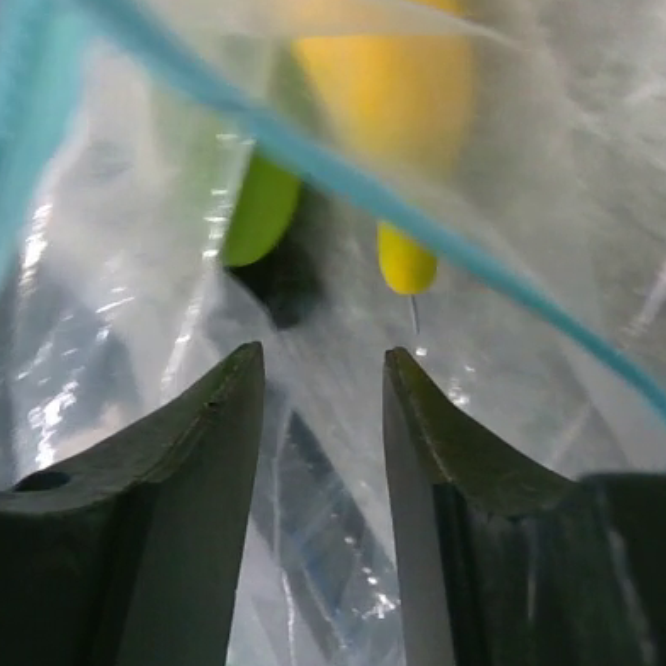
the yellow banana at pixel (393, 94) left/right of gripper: right
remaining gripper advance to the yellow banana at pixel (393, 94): 5.1 centimetres
